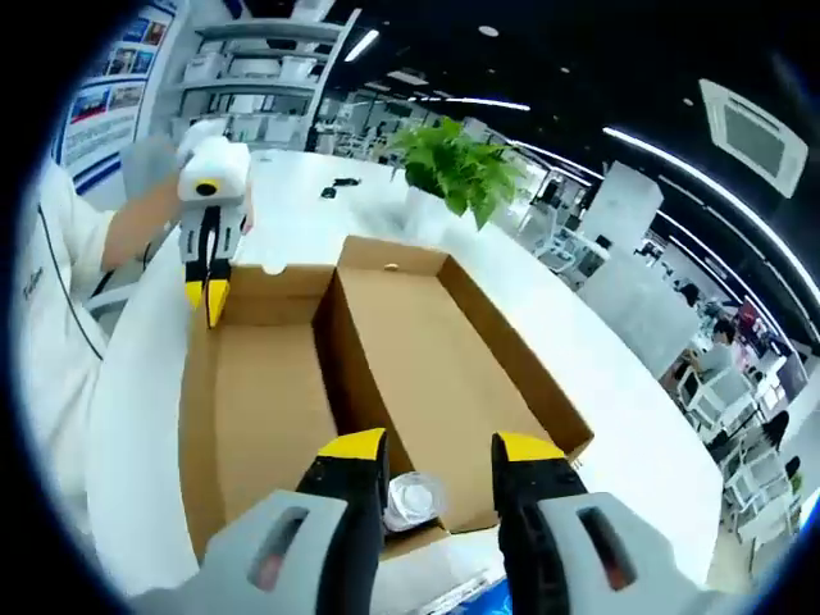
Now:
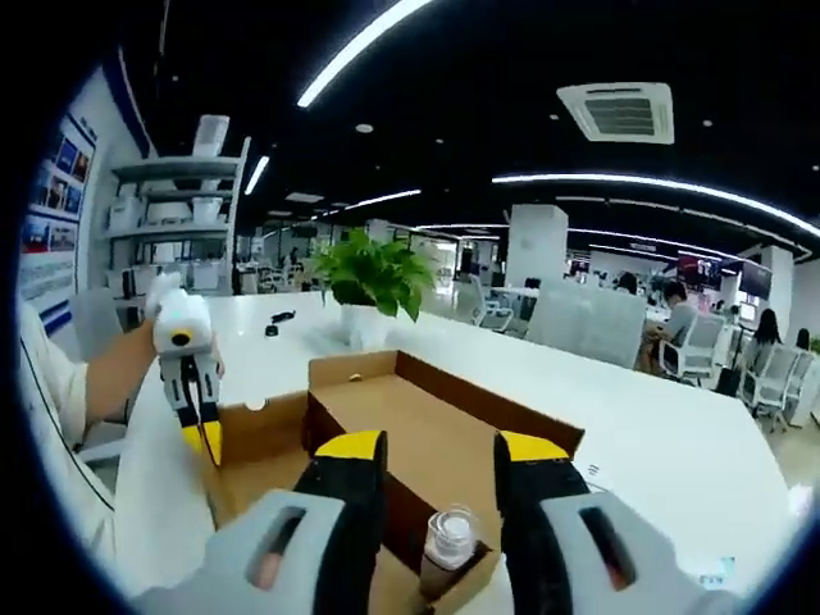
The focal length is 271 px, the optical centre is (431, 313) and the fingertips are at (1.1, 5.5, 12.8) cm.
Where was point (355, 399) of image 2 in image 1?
[383, 291]
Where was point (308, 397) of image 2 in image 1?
[332, 274]
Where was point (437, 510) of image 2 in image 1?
[411, 466]
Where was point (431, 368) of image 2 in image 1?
[473, 286]
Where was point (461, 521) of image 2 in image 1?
[424, 493]
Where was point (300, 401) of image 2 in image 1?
[323, 276]
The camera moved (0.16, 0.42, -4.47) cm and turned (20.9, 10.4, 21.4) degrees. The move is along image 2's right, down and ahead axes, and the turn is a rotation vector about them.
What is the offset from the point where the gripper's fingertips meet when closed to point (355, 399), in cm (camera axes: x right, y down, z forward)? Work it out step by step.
In image 1: (383, 291)
Lens distortion: too large to triangulate
Estimated depth ≈ 32.0 cm
Right of the camera ≈ -9.6 cm
Down from the camera ≈ 10.8 cm
Offset = (right, down, depth) - fingertips = (-9.6, 10.8, 32.0) - (1.1, 5.5, 12.8) = (-10.7, 5.3, 19.2) cm
Between the fingers? no
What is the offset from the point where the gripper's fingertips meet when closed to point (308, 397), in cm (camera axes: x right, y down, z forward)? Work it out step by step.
In image 1: (332, 274)
Lens distortion: too large to triangulate
Estimated depth ≈ 31.6 cm
Right of the camera ≈ -16.2 cm
Down from the camera ≈ 11.0 cm
Offset = (right, down, depth) - fingertips = (-16.2, 11.0, 31.6) - (1.1, 5.5, 12.8) = (-17.3, 5.5, 18.8) cm
Between the fingers? no
